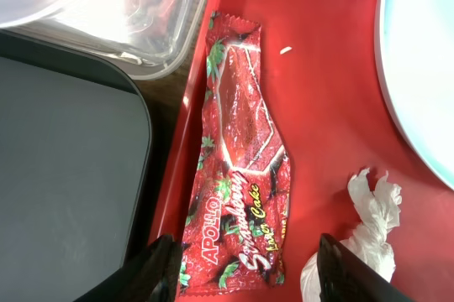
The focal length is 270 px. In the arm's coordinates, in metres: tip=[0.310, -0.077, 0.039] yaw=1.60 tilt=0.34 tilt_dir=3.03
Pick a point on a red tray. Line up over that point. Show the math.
Red tray: pixel (453, 240)
Where the gripper would land: (243, 210)
Error right in the picture ≈ 0.118 m
Error up in the picture ≈ -0.022 m
Picture right, in the arm's axes = (cos(yaw), sin(yaw)) = (cos(1.60), sin(1.60)) = (-0.029, 1.000)
Picture up, in the arm's axes = (-sin(yaw), cos(yaw)) = (-1.000, -0.029)
Move = error right × picture right + error up × picture up = 0.118 × (-0.029, 1.000) + (-0.022) × (-1.000, -0.029) = (0.019, 0.119) m
Target = tip + move = (0.310, -0.077) + (0.019, 0.119) = (0.329, 0.042) m
Length of the move = √(0.019² + 0.119²) = 0.121 m
Lined up to begin with (within 0.02 m)? 0.121 ≥ 0.02, so no
